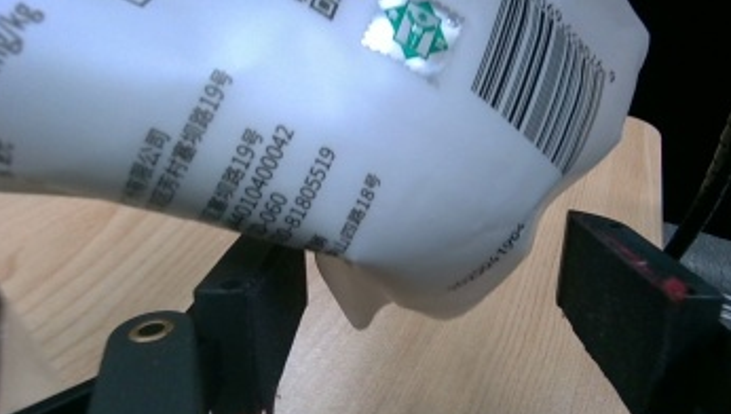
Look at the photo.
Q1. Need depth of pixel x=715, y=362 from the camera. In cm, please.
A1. Its depth is about 6.3 cm.

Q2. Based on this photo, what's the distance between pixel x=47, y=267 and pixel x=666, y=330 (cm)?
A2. Roughly 22.8 cm.

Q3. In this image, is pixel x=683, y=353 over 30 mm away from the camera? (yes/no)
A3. Yes

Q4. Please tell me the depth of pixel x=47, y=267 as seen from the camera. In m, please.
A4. About 0.203 m from the camera.

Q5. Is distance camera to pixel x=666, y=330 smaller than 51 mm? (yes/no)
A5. No

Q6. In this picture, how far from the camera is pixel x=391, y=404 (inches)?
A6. 6.1 in or so.

